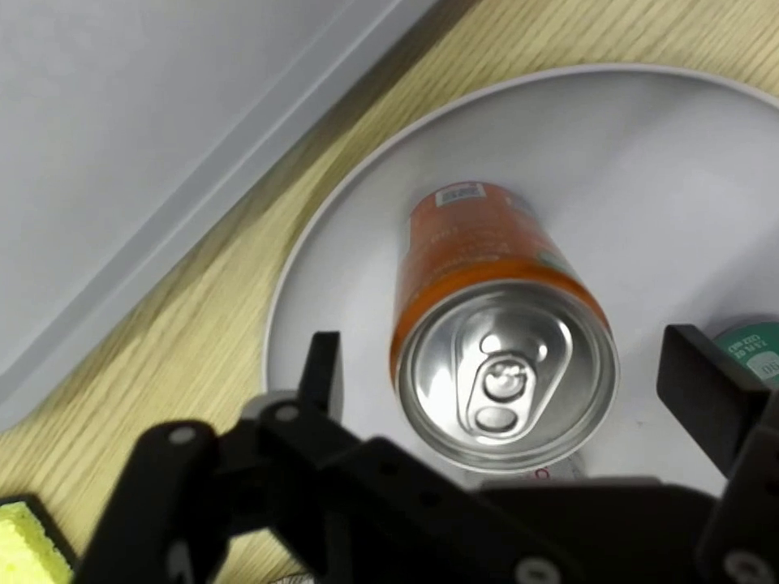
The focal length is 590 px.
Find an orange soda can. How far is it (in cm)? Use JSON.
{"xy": [501, 355], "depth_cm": 14.2}
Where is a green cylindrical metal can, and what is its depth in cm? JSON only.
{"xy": [768, 345], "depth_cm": 22.9}
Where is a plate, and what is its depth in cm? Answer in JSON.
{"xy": [714, 217], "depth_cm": 23.3}
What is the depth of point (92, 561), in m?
0.078
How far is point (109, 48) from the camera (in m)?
0.212
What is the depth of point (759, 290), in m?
0.245
